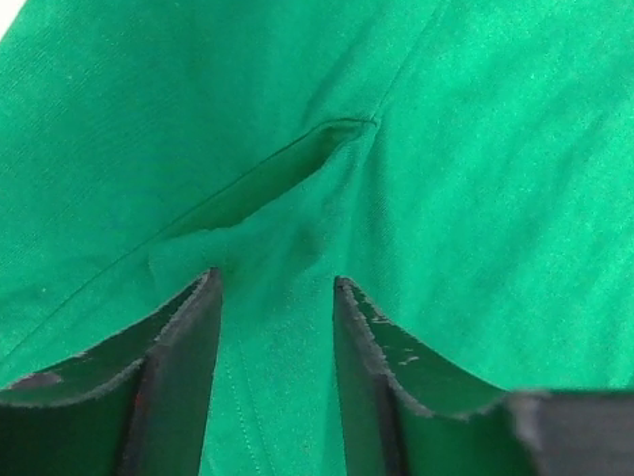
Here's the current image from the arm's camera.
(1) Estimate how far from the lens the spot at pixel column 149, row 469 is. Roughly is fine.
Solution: Maybe 8 centimetres.
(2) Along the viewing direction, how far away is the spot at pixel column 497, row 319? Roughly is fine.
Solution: I'd estimate 22 centimetres.
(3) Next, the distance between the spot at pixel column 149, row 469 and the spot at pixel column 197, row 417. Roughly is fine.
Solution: ~4 centimetres
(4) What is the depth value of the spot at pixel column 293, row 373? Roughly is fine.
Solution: It's about 19 centimetres away.
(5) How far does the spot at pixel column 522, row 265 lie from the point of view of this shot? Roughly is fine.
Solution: It's roughly 22 centimetres from the lens.
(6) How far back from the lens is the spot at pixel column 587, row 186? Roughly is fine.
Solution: 22 centimetres, roughly.
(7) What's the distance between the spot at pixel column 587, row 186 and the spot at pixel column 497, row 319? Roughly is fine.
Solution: It comes to 6 centimetres.
